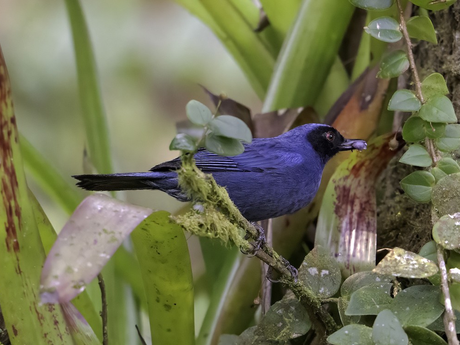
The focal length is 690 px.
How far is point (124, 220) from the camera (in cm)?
23.8
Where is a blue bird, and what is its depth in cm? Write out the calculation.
Pixel: (249, 172)
Opposite edges: (78, 185), (366, 145)
Span in pixels = √((366 - 78)² + (185 - 145)²) = 291 px
Actual span ≈ 15.5 cm
Distance = focal length × actual span / span in pixels = 690 × 15.5 / 291 = 36.8 cm
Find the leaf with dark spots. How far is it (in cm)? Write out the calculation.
Pixel: (354, 207)
Opposite edges: (343, 275), (375, 138)
Span in pixels = √((375 - 343)² + (275 - 138)²) = 141 px
Actual span ≈ 6.7 cm
Distance = focal length × actual span / span in pixels = 690 × 6.7 / 141 = 32.8 cm
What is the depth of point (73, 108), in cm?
49.9
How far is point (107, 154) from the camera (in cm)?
39.8
